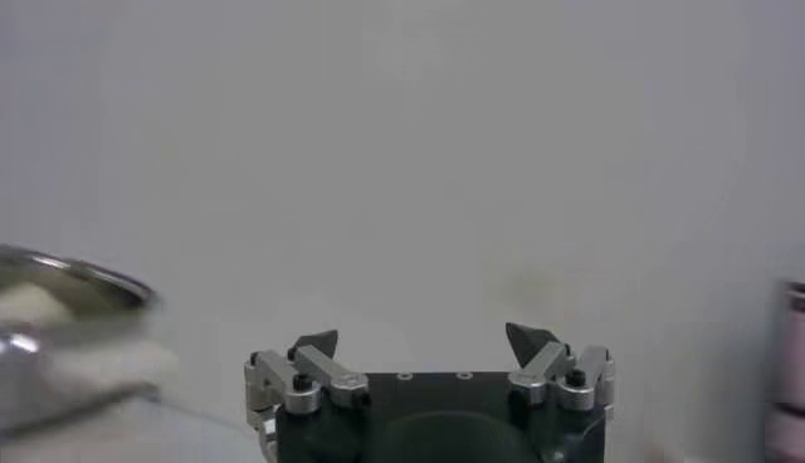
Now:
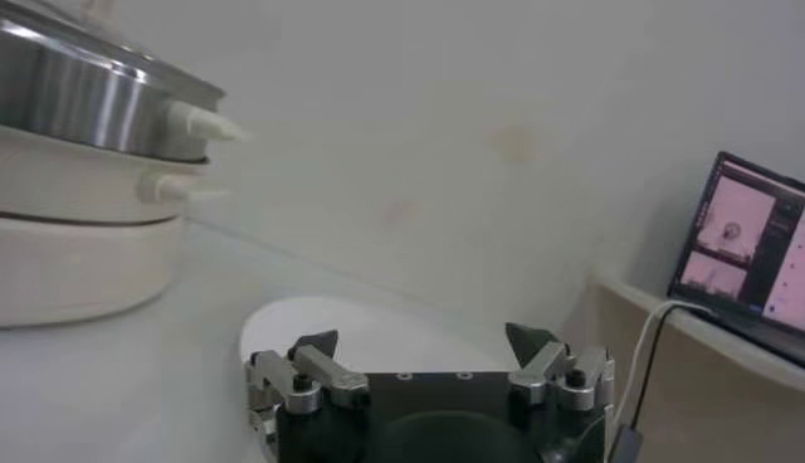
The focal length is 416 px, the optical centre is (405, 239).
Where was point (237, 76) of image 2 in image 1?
[225, 243]
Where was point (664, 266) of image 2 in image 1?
[755, 420]
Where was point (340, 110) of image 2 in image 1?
[331, 269]
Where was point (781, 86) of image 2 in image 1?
out of view
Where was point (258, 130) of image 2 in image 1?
[246, 298]
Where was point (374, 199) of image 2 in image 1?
[375, 365]
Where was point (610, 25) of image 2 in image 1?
[620, 147]
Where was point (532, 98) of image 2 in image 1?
[545, 234]
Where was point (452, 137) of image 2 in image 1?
[458, 287]
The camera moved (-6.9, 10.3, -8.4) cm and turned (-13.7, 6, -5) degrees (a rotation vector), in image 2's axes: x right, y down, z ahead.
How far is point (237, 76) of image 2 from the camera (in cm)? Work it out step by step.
In image 1: (225, 243)
Lens distortion: small
With the camera's turn undone = (225, 243) rotated by (13.7, -6, 5) degrees = (168, 120)
Disparity in x = 168 − 237 = -69 px
Pixels from centre = 168 − 405 = -237 px
Depth = (focal length × move right − pixels from centre × move ahead) / disparity = (416 × (-6.9) − (-237) × (-8.4)) / (-69) = (-2870.4 − 1990.8) / (-69) = -4861.2 / (-69) = 70.5 cm
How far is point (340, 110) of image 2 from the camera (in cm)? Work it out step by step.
In image 1: (331, 269)
Lens distortion: small
With the camera's turn undone = (331, 269) rotated by (13.7, -6, 5) degrees = (286, 159)
Disparity in x = 286 − 340 = -54 px
Pixels from centre = 286 − 405 = -119 px
Depth = (focal length × move right − pixels from centre × move ahead) / disparity = (416 × (-6.9) − (-119) × (-8.4)) / (-54) = (-2870.4 − 999.6) / (-54) = -3870 / (-54) = 71.7 cm
